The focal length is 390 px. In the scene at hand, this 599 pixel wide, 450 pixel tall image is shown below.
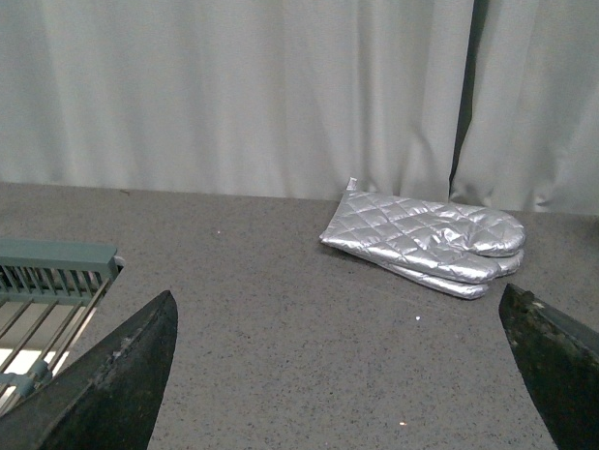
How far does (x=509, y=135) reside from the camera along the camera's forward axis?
1.897 feet

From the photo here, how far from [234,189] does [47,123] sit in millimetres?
316

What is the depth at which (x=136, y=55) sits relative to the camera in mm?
553

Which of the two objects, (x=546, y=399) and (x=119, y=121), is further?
(x=119, y=121)

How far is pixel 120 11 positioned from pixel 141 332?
583mm

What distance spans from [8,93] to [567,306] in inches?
33.42

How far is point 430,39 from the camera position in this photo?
511 millimetres

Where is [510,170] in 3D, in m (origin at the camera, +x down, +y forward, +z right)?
(-0.089, 0.630, 0.345)

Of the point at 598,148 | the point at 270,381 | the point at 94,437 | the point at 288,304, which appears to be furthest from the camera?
the point at 598,148

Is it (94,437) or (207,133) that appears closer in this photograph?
(94,437)

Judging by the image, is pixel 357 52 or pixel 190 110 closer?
pixel 357 52

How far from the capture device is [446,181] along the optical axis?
2.032 ft

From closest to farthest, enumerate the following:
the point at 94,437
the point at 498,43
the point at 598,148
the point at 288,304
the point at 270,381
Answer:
the point at 94,437 < the point at 270,381 < the point at 288,304 < the point at 498,43 < the point at 598,148

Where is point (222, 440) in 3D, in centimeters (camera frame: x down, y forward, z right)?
(18.1, 31.9, -6.5)

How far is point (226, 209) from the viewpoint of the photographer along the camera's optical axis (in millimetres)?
624

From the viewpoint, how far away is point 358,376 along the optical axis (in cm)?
37.6

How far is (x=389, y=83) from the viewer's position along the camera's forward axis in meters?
0.556

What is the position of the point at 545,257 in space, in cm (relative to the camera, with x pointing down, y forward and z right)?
(4.7, 54.9, 35.2)

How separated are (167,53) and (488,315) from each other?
21.59 inches

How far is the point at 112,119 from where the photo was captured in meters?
0.607

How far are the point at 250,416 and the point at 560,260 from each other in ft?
1.576

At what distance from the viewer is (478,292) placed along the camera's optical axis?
0.465m

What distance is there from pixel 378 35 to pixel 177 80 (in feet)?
0.965
